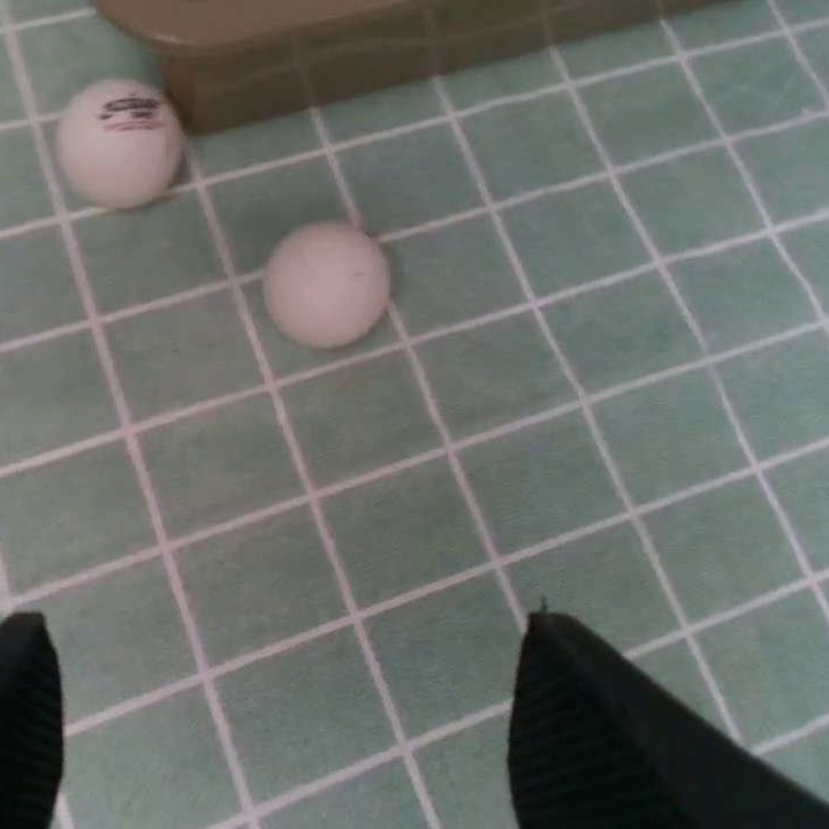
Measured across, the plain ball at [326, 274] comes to 0.040 m.
